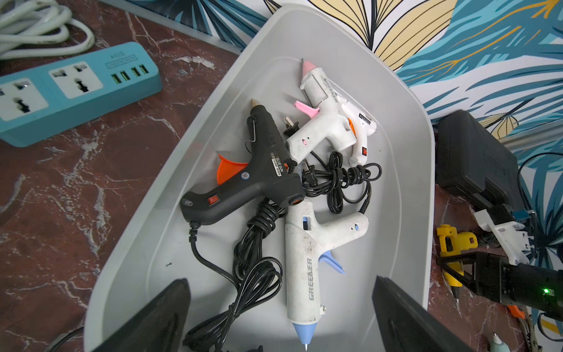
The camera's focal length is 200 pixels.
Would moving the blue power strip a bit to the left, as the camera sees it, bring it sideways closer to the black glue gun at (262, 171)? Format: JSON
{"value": "no"}
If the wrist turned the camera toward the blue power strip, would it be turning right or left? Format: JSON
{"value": "left"}
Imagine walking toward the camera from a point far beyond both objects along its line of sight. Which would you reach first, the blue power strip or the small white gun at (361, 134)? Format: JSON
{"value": "the small white gun"}
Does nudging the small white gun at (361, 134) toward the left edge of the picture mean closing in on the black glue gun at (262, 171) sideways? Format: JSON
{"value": "yes"}
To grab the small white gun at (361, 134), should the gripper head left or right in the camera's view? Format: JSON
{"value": "right"}
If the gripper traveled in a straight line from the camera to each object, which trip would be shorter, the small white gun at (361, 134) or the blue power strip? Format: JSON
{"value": "the blue power strip"}
